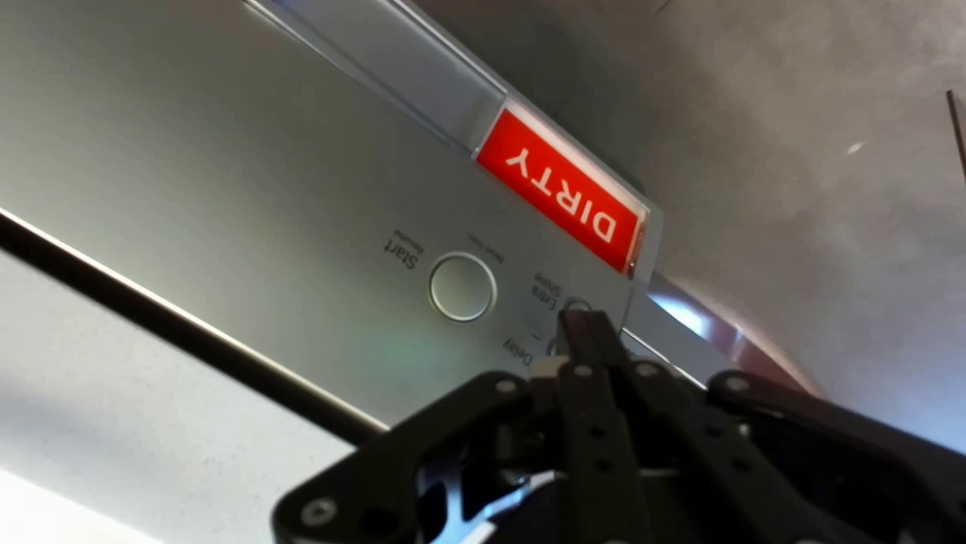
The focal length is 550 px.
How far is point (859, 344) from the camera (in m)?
1.092
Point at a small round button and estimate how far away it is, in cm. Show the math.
Pixel: (461, 280)
Edge pixels: (437, 263), (485, 311)
Size in pixels = sqrt((485 - 437)^2 + (311 - 263)^2) = 68 px
True size ≈ 2.1 cm
Distance = focal length * true size / size in pixels = 550 * 2.1 / 68 = 17.0 cm
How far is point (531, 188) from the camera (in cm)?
21.2
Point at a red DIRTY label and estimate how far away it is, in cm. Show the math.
Pixel: (521, 159)
Edge pixels: (489, 135), (636, 244)
Size in pixels = sqrt((636 - 489)^2 + (244 - 135)^2) = 183 px
True size ≈ 7.7 cm
Distance = focal length * true size / size in pixels = 550 * 7.7 / 183 = 23.1 cm
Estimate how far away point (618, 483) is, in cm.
8.5
